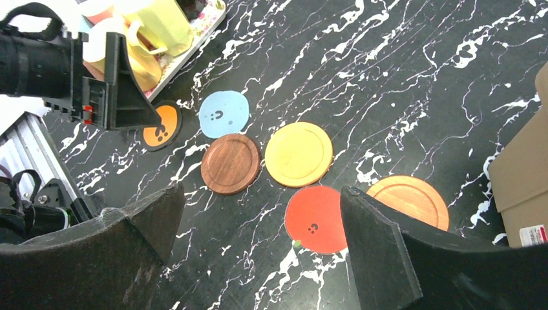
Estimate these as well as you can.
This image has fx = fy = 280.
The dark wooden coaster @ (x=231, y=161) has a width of 8.8 cm.
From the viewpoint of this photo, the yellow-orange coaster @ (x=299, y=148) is 36.8 cm away.
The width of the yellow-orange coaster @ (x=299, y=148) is 8.9 cm.
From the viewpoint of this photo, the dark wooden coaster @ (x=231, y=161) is 39.3 cm away.
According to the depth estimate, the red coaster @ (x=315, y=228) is 33.1 cm from the camera.
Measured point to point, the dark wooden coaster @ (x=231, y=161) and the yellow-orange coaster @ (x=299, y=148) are 9.8 cm apart.
